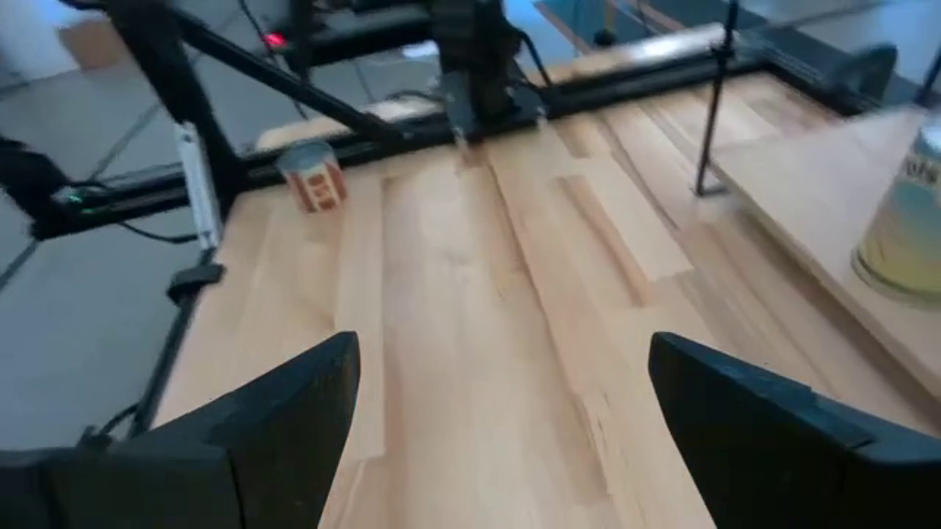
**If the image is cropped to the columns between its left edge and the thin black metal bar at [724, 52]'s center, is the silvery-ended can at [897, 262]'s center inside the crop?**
No

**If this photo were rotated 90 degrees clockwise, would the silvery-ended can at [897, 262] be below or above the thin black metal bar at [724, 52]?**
Below

